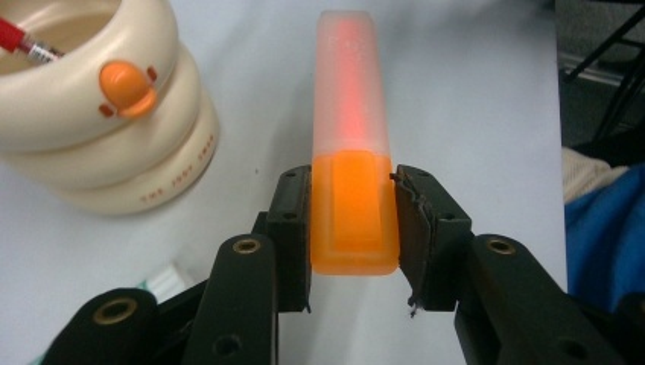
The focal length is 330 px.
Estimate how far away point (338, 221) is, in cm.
8.3
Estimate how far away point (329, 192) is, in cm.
8.6
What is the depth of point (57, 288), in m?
0.175
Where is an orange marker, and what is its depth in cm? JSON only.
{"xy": [355, 227], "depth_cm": 8.2}
